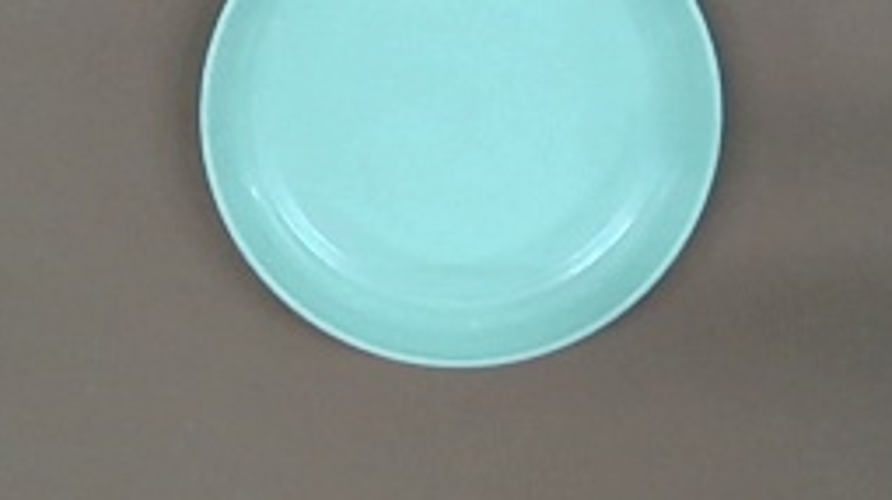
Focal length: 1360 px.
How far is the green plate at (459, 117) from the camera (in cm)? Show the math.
True size ≈ 19.8 cm
Edge pixels: (201, 115), (722, 115)
Apparent size = 722 - 201 = 521 px
Distance from the camera = focal length × true size / apparent size = 1360 × 19.8 / 521 = 51.7 cm
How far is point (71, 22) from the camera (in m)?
0.535
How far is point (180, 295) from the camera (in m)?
0.556
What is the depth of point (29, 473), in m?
0.571
